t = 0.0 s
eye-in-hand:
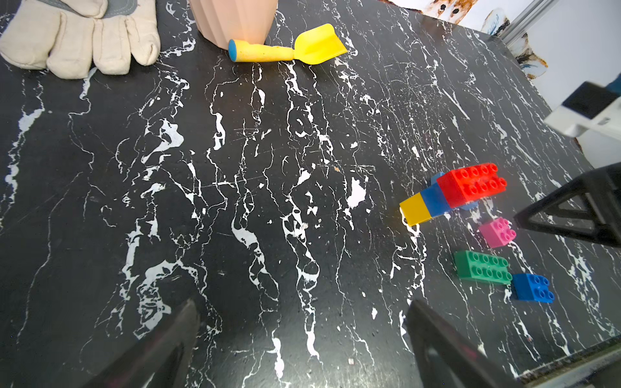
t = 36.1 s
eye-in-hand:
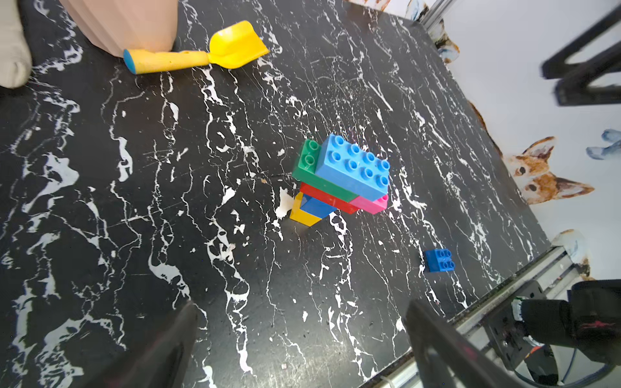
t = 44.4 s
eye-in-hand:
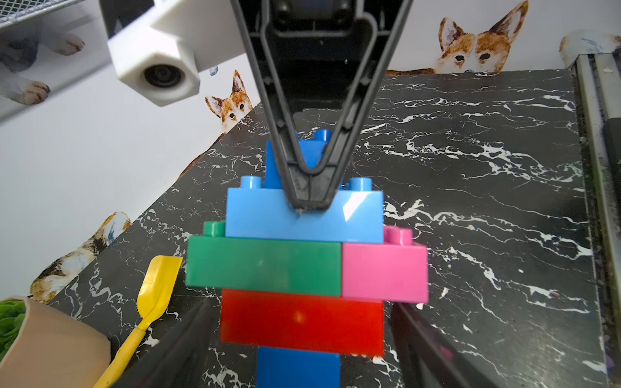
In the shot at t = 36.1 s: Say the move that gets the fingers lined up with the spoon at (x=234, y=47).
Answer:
Jog 11.1 centimeters to the left and 12.1 centimeters up.
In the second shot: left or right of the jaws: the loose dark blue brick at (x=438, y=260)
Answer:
Going by the photo, right.
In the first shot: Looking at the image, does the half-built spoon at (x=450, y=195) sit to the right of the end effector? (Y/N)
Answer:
Y
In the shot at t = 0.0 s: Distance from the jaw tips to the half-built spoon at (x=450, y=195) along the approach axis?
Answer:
13.0 centimeters or so.
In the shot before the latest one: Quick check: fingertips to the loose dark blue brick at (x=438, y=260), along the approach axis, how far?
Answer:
Close to 19.4 centimeters.
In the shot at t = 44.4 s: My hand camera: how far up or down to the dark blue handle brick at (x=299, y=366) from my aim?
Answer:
1.0 centimeters down in the wrist view.
